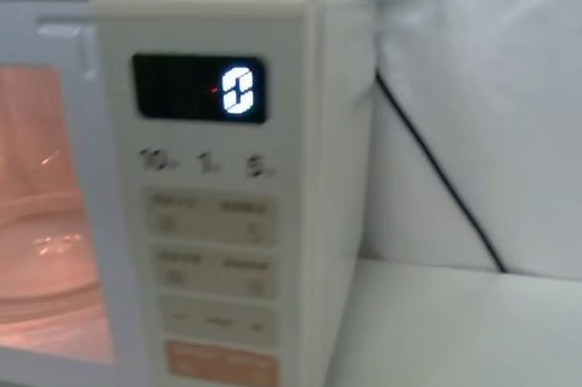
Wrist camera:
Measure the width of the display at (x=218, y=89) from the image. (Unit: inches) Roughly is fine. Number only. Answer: 1
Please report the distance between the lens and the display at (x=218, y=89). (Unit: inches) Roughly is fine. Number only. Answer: 7
